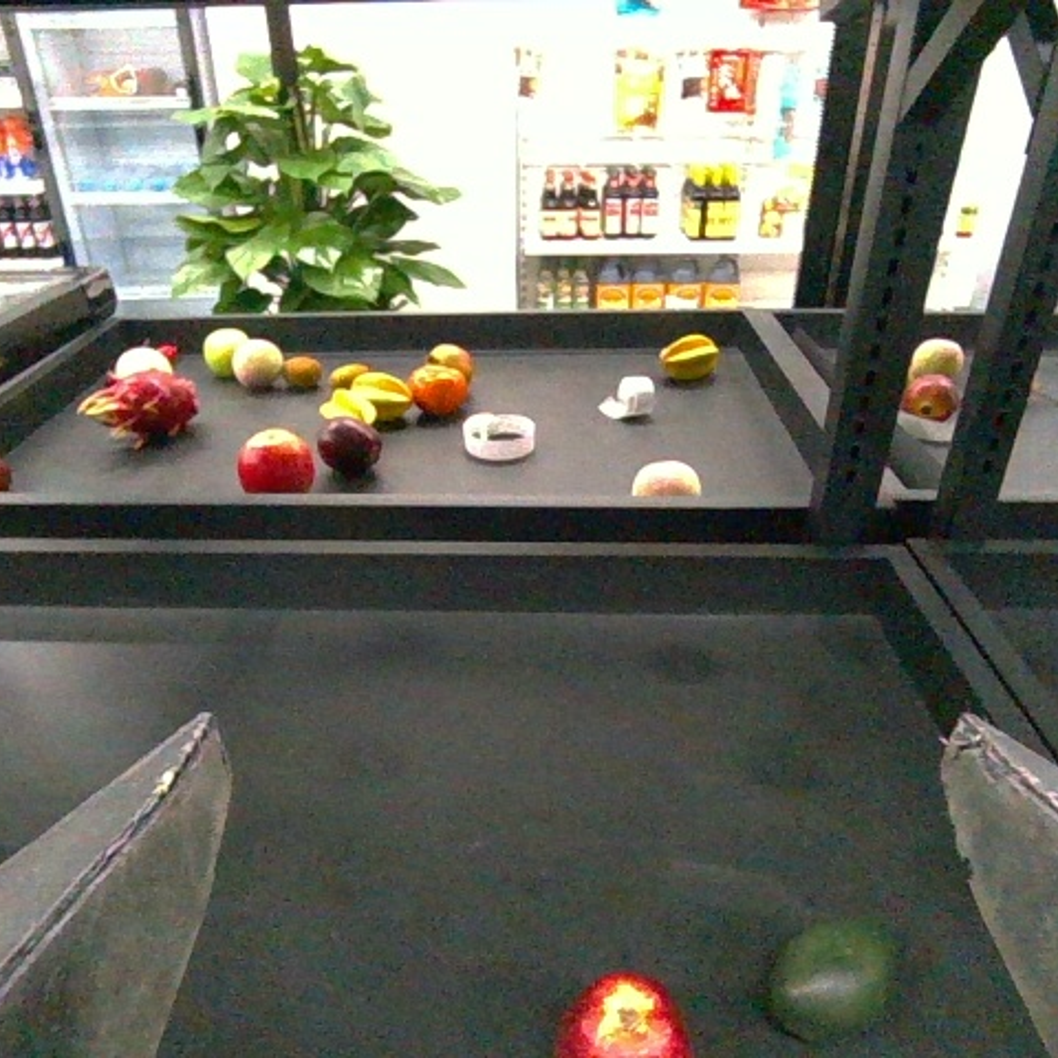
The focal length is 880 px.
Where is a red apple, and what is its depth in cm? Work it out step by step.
Position in the image: (620, 1017)
Endpoints: (567, 1015), (677, 1015)
Apparent span = 677 - 567 = 110 px
Physical span ≈ 5.8 cm
Distance = focal length * physical span / apparent span = 880 * 5.8 / 110 = 46.4 cm
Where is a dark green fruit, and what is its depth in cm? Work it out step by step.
Position in the image: (832, 975)
Endpoints: (768, 980), (891, 980)
Apparent span = 891 - 768 = 123 px
Physical span ≈ 6.8 cm
Distance = focal length * physical span / apparent span = 880 * 6.8 / 123 = 48.7 cm
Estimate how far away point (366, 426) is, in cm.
117.5
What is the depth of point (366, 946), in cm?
57.4
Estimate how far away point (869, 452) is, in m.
0.86
